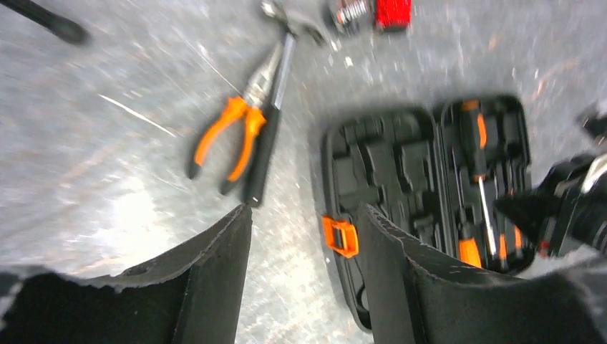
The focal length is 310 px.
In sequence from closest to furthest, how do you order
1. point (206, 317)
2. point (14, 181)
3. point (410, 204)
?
point (206, 317) < point (14, 181) < point (410, 204)

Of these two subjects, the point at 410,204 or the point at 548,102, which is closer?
the point at 410,204

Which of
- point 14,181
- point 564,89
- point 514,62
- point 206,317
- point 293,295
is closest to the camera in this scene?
point 206,317

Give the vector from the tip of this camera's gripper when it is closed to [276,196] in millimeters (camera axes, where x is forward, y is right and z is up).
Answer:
(191, -33, -7)

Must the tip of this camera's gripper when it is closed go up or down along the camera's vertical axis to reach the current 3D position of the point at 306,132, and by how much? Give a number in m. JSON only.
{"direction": "up", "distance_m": 0.064}

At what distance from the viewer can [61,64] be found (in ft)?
0.886

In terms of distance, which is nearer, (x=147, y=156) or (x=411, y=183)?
(x=147, y=156)

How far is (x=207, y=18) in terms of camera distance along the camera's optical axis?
30.7 cm

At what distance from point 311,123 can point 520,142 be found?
298 mm

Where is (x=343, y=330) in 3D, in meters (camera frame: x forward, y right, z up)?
(0.378, 0.043, -0.192)

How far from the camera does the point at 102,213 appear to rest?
287 millimetres

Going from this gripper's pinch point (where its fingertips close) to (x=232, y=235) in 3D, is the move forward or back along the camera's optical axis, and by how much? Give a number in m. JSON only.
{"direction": "back", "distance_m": 0.043}

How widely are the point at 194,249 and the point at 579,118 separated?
2.084 ft

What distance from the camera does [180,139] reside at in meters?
0.305

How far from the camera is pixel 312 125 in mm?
350

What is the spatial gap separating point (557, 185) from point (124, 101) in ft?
1.341

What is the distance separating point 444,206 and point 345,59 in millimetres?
215

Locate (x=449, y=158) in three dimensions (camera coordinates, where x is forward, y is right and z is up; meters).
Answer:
(0.387, 0.177, 0.018)

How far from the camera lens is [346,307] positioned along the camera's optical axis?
1.237 ft

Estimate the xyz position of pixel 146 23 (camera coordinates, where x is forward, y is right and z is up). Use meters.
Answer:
(0.290, -0.153, 0.142)

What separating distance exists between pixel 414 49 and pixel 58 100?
385 mm

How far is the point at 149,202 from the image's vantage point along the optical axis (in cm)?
29.9

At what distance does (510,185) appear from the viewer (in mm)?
424

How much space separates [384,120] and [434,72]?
0.379 ft

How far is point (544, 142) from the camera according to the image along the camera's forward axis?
1.561ft

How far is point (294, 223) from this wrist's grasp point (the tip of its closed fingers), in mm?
204
